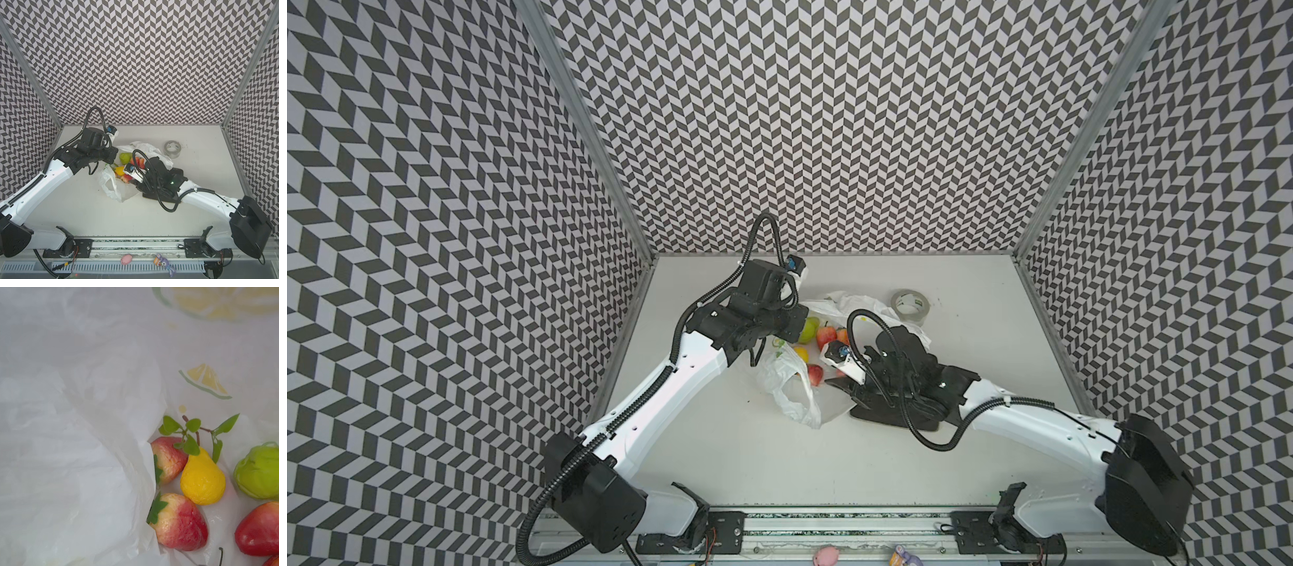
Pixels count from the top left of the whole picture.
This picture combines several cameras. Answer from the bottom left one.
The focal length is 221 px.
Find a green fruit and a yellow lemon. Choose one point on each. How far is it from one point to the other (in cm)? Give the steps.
Green fruit: pixel (261, 473), depth ≈ 25.8 cm
Yellow lemon: pixel (202, 480), depth ≈ 25.6 cm
Offset across the image ≈ 7.0 cm
Depth offset = 25.8 − 25.6 = 0.2 cm
Total distance = √(offset across the image² + depth offset²) = √(7.0² + 0.2²) = 7.0 cm
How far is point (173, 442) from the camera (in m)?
0.281
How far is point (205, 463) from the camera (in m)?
0.265
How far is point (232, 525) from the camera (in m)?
0.271
